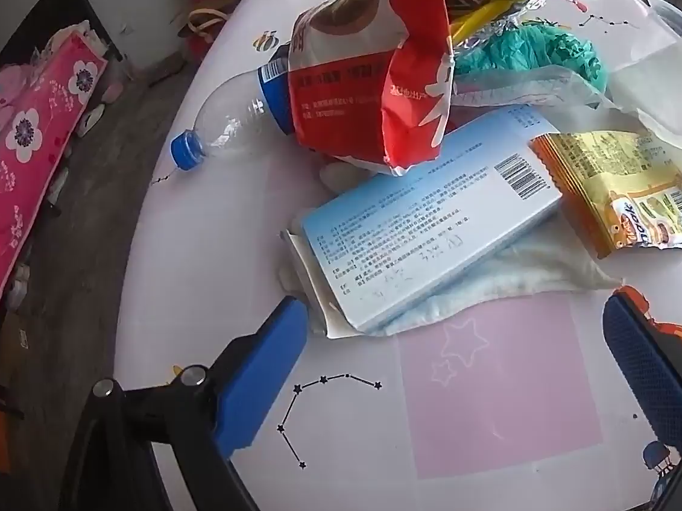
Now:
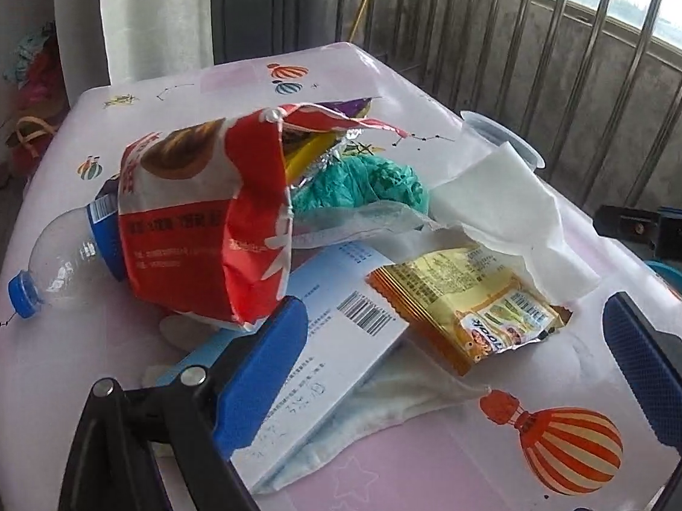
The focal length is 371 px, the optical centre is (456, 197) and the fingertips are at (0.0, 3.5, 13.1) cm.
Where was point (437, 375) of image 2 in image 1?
[578, 254]
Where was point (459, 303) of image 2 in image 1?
[617, 184]
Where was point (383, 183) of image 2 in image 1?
[560, 54]
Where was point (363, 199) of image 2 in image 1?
[538, 66]
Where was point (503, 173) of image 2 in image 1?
out of view
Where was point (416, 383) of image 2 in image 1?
[555, 258]
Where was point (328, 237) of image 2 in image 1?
[497, 97]
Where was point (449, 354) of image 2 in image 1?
[593, 233]
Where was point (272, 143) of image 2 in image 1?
out of view
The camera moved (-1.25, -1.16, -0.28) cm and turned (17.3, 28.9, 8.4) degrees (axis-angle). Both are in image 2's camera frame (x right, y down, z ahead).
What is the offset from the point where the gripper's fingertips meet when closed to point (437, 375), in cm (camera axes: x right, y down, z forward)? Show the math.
In image 1: (578, 254)
Lens distortion: too large to triangulate
Depth by eye ≈ 18.9 cm
Right of the camera ≈ -1.1 cm
Down from the camera ≈ 9.9 cm
Offset = (right, down, depth) − fingertips = (-1.1, 9.9, 18.9) − (0.0, 3.5, 13.1) = (-1.1, 6.4, 5.8) cm
If I closed now, would that point be between the fingertips? no
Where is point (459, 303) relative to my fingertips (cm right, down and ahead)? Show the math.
In image 1: (617, 184)
Lens distortion: too large to triangulate
Depth by eye ≈ 19.7 cm
Right of the camera ≈ 0.2 cm
Down from the camera ≈ 5.8 cm
Offset = (right, down, depth) − fingertips = (0.2, 5.8, 19.7) − (0.0, 3.5, 13.1) = (0.2, 2.3, 6.6) cm
If I closed now, would that point be between the fingertips? no
